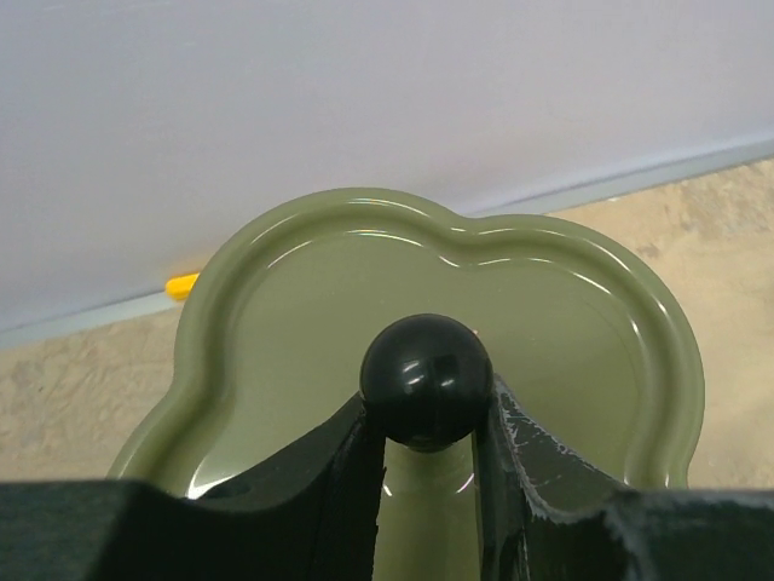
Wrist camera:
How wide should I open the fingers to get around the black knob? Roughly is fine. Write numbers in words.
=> twenty-nine millimetres
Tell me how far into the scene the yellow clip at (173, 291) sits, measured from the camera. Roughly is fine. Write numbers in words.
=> four hundred forty-seven millimetres
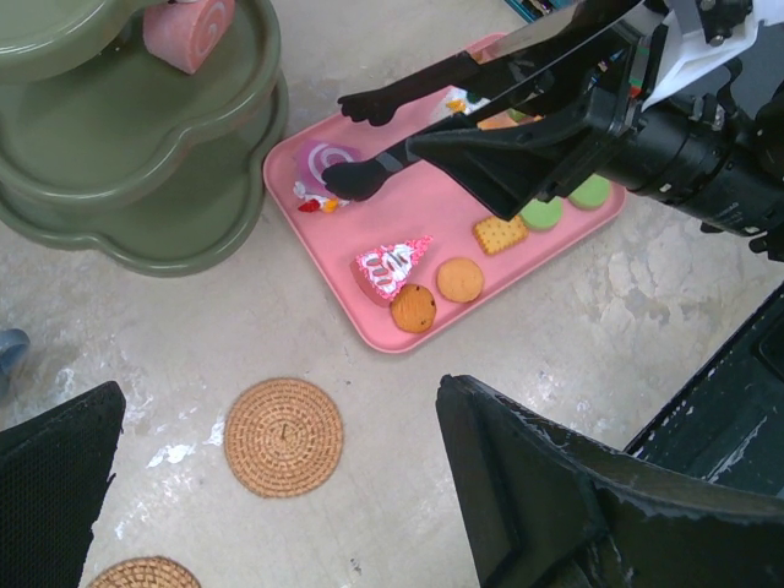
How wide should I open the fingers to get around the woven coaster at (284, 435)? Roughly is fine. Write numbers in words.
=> ninety-nine millimetres
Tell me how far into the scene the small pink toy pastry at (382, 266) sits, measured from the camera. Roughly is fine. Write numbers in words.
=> four hundred forty-one millimetres
